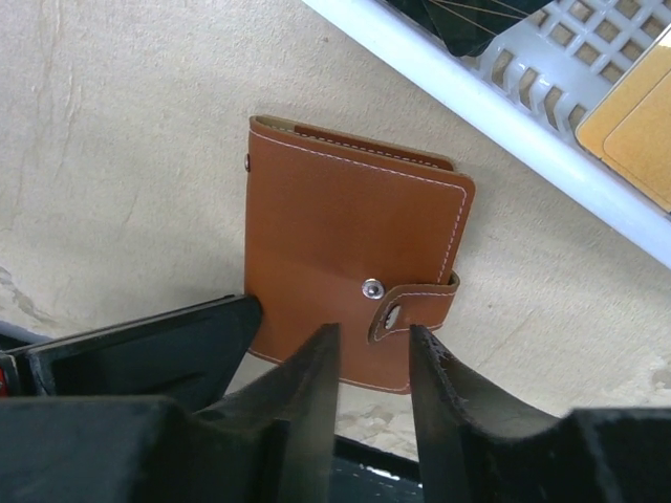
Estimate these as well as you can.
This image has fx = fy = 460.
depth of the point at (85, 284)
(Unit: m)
0.230 metres.
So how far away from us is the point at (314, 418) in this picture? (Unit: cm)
9.2 centimetres.
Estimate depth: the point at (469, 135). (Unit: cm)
15.0 centimetres.
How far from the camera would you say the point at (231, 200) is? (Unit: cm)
18.6 centimetres.
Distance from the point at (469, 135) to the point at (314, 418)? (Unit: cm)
10.6 centimetres.
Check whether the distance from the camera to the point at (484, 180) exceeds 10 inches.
No.
